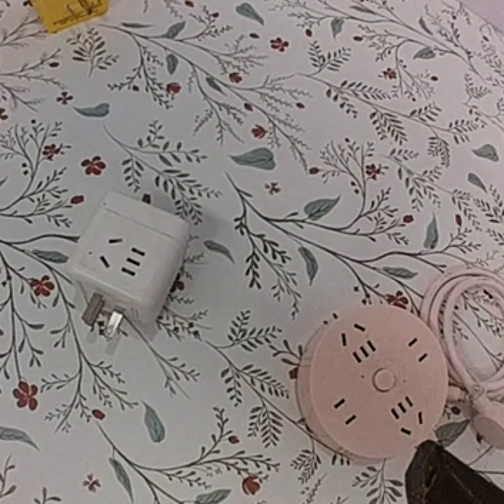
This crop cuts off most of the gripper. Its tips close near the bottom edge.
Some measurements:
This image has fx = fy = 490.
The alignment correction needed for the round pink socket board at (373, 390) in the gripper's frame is 11.1 cm to the right and 12.0 cm down.
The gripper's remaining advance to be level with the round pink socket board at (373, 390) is 14.8 cm.
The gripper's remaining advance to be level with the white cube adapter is 17.4 cm.
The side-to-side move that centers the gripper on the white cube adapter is 4.0 cm to the left.
